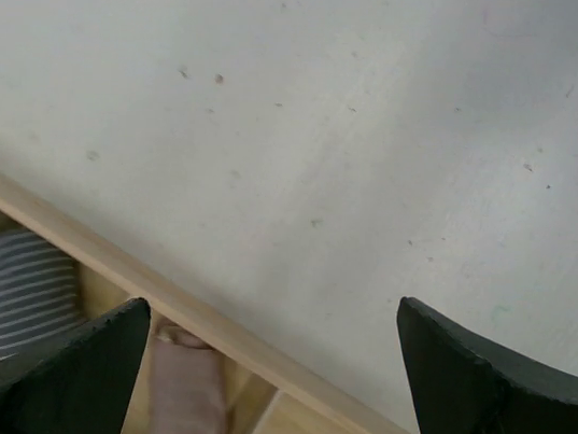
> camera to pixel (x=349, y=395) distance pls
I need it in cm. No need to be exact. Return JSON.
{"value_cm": 29}
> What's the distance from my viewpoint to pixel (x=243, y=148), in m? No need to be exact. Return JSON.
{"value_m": 0.30}
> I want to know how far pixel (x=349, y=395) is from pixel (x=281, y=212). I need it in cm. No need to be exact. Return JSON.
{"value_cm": 14}
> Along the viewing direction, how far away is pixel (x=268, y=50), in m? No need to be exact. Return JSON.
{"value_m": 0.30}
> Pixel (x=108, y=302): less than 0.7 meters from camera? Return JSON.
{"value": true}
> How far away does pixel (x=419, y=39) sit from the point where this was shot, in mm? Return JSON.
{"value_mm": 303}
